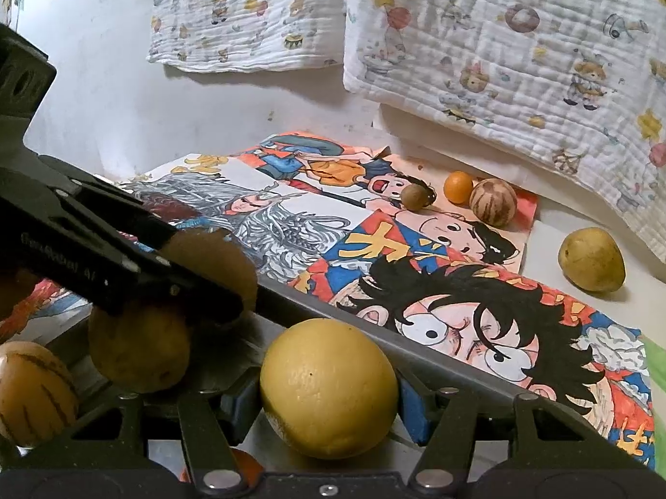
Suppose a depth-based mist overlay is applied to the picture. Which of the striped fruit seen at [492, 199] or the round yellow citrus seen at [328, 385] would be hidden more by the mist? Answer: The striped fruit.
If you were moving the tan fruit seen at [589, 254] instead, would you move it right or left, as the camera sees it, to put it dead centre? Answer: Left.
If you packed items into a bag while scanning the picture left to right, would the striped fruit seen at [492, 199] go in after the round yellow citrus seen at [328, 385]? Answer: Yes.
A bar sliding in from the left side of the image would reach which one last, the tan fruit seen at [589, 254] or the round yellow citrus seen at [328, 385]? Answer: The tan fruit.
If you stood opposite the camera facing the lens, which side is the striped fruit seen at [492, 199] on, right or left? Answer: Left.
